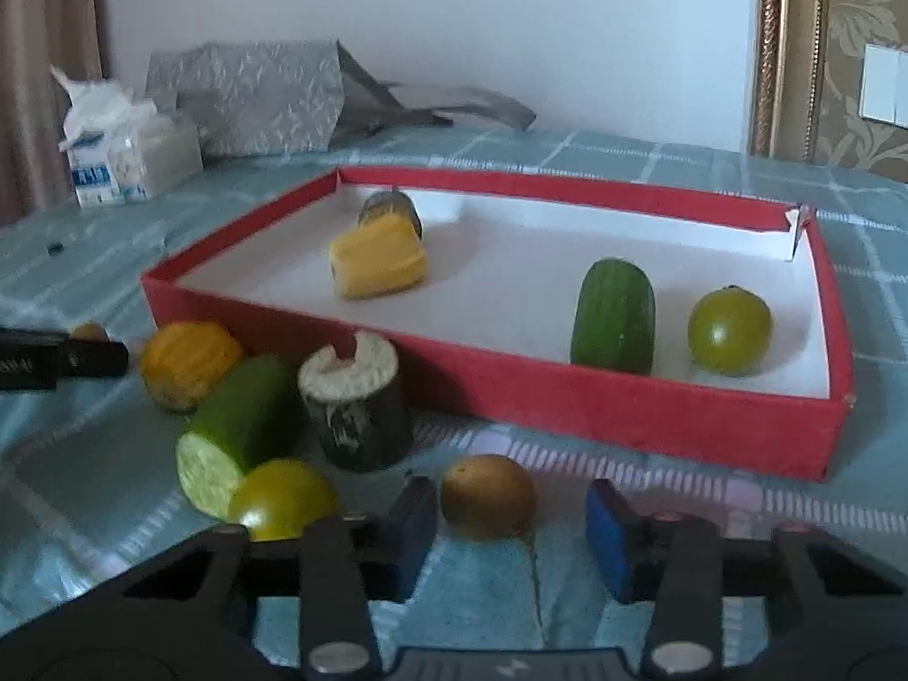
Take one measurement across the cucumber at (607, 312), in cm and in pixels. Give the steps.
Actual size ≈ 3.1 cm
Edge pixels: (576, 308), (654, 320)
Size in pixels = √((654 - 576)² + (320 - 308)²) = 79 px
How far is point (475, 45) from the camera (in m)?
0.76
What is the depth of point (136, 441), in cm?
20.3
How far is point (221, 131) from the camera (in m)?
0.56
